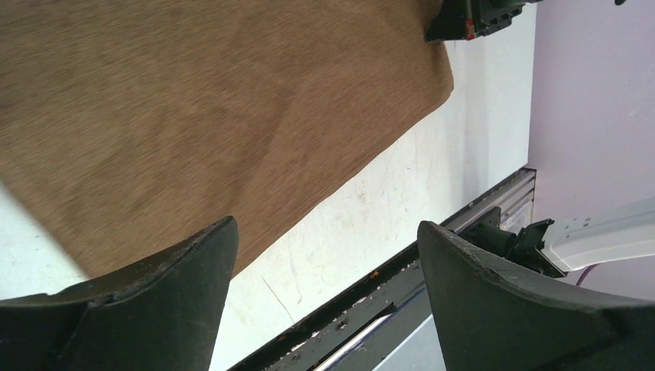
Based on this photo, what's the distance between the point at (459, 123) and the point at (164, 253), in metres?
0.51 metres
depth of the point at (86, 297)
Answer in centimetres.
6 centimetres
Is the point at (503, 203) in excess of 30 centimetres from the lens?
Yes
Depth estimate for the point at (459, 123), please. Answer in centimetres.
52 centimetres
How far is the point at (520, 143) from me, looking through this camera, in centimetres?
71 centimetres
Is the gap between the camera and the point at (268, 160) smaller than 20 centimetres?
No
